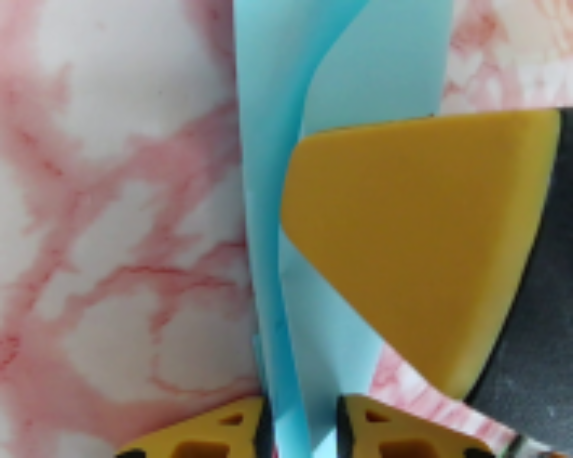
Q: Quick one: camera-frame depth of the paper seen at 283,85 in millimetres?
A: about 70 mm
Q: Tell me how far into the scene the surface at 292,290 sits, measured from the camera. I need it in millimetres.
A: about 84 mm
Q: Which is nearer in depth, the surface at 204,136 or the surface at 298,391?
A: the surface at 204,136
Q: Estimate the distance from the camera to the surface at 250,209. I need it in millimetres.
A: about 78 mm
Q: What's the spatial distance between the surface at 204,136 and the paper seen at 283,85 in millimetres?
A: about 17 mm
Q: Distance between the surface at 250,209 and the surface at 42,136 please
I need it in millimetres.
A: about 42 mm
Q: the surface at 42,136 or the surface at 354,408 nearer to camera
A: the surface at 42,136
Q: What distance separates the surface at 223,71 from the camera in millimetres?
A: about 69 mm
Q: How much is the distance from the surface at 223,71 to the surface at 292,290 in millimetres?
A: about 46 mm
